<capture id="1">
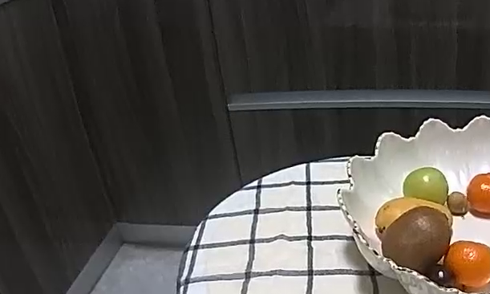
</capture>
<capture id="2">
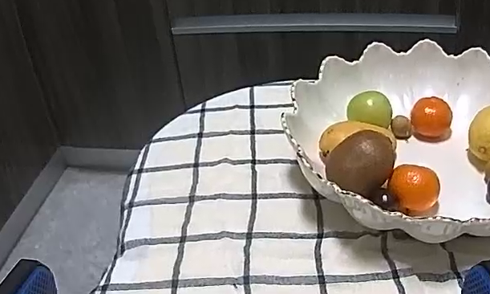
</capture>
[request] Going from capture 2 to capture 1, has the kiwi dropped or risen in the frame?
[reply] Dropped
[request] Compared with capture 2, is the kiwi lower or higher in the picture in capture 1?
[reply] Lower
